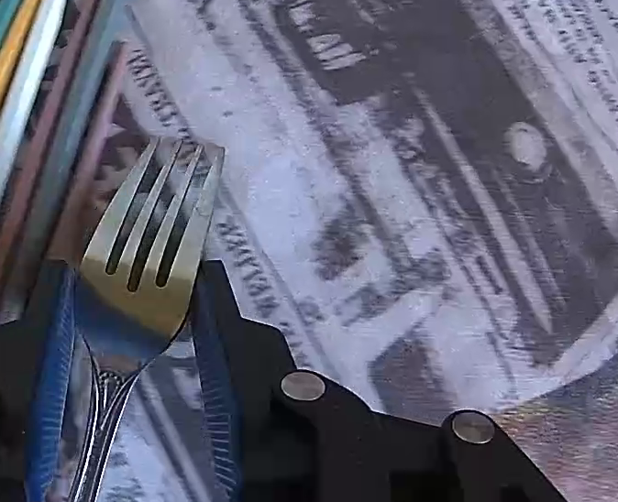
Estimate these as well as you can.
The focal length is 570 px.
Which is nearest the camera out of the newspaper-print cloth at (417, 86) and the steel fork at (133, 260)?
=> The steel fork.
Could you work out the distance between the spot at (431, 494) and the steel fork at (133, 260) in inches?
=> Roughly 3.1 inches.
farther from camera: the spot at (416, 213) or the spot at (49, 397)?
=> The spot at (416, 213).
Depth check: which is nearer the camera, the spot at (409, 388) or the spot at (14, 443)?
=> The spot at (14, 443).
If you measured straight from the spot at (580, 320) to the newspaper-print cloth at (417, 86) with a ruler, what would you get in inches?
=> Roughly 3.1 inches.
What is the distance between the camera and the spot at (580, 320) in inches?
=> Roughly 5.7 inches.
